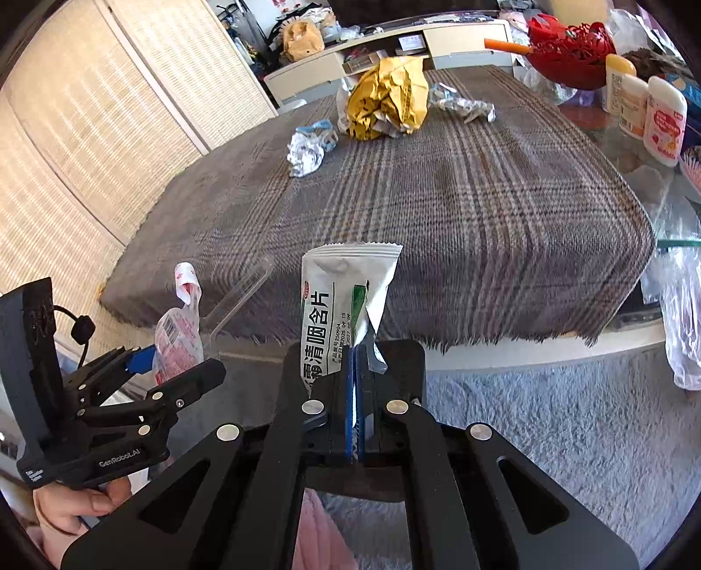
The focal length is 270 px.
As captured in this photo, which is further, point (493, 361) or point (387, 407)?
point (493, 361)

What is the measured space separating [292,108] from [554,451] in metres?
1.713

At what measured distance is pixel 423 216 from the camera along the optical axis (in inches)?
7.67

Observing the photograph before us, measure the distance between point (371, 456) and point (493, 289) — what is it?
0.172m

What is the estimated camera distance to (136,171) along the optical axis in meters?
0.661

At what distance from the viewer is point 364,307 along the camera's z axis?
132 millimetres

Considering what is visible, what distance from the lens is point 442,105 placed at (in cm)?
25.2

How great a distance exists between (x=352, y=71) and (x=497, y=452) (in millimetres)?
1751

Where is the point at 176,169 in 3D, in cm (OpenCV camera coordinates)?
(-63.2, -43.6, 76.6)

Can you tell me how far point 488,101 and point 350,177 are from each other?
23.9 centimetres

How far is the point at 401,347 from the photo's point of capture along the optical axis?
312 millimetres

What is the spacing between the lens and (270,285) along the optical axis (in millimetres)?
239

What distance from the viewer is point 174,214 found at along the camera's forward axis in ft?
1.530

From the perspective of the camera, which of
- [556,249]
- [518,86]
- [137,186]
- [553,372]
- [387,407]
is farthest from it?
[137,186]

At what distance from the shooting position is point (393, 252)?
5.38 inches

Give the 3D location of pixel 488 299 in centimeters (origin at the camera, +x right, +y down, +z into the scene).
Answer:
(11.5, 0.9, 20.2)

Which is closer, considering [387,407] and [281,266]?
[387,407]

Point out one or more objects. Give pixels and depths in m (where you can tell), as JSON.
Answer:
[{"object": "pale blue carpet", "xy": [548, 430], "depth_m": 0.342}, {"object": "plaid table cloth", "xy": [460, 211], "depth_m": 0.183}, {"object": "white bottles", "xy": [652, 110]}, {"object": "crumpled foil wrapper", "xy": [305, 154], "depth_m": 0.285}, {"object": "crumpled yellow paper bag", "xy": [390, 99], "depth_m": 0.231}, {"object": "white-and-green lozenge sachet", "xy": [346, 303], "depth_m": 0.138}]
